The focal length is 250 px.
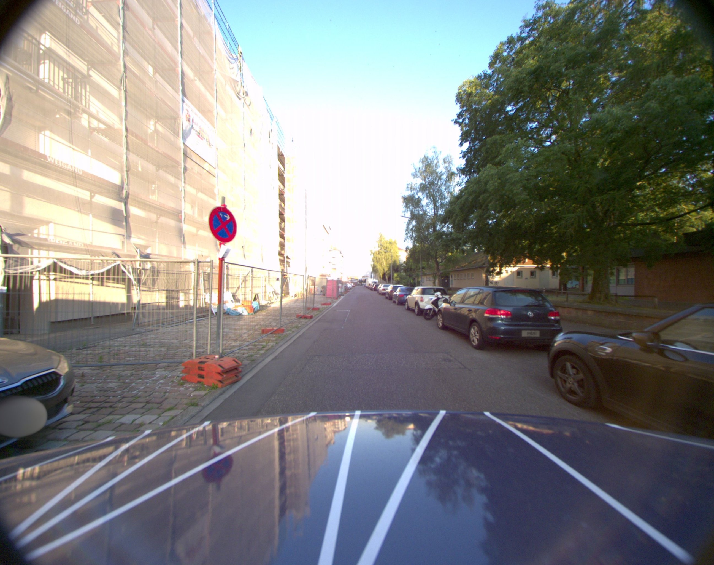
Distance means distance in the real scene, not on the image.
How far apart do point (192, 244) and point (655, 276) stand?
30110 mm

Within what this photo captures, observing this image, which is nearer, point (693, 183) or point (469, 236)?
point (469, 236)

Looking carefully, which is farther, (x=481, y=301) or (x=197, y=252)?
(x=197, y=252)

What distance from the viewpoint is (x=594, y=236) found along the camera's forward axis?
34.7ft

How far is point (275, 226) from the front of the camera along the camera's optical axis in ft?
71.7

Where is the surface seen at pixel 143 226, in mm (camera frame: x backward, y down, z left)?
(-10259, -2382, 8789)

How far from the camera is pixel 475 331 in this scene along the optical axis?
5754 mm

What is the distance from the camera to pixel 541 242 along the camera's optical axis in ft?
42.1

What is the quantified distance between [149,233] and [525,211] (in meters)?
13.8

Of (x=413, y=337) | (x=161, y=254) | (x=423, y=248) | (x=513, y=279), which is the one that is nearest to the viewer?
(x=413, y=337)

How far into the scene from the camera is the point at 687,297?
1596 centimetres

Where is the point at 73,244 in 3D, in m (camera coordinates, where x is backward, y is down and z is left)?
(-7.76, -1.25, 8.83)

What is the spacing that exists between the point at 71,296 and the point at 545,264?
60.7 feet

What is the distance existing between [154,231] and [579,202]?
52.4 ft

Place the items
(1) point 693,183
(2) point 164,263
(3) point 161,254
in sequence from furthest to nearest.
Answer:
1. (1) point 693,183
2. (3) point 161,254
3. (2) point 164,263

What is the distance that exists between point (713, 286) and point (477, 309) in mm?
8480

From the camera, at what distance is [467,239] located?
44.8ft

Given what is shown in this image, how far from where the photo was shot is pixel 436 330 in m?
8.84

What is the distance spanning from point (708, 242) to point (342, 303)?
60.5 ft

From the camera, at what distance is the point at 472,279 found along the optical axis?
33396 millimetres

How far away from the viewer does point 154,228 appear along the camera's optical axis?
10.8 m

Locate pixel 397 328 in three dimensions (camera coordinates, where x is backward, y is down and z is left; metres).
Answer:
(-9.24, 1.60, -1.45)

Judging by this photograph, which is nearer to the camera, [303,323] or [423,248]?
[303,323]
